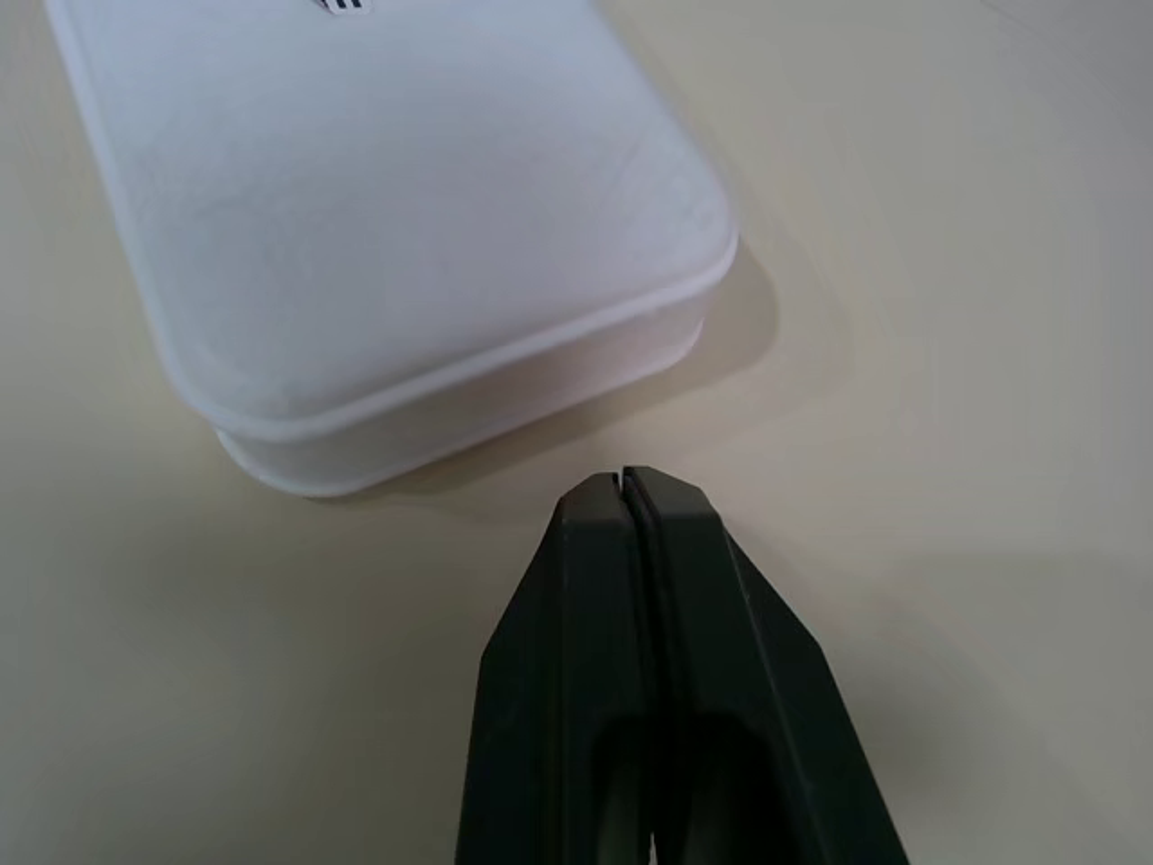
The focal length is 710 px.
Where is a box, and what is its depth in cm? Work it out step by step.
Location: (399, 217)
Edge pixels: (132, 269), (656, 92)
Apparent size = √((656 - 132)² + (269 - 92)²) = 553 px
Real size ≈ 7.6 cm
Distance from the camera = focal length · real size / apparent size = 710 · 7.6 / 553 = 9.8 cm
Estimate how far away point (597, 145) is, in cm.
10.0
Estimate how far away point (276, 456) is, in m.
0.087
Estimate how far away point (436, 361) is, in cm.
8.4
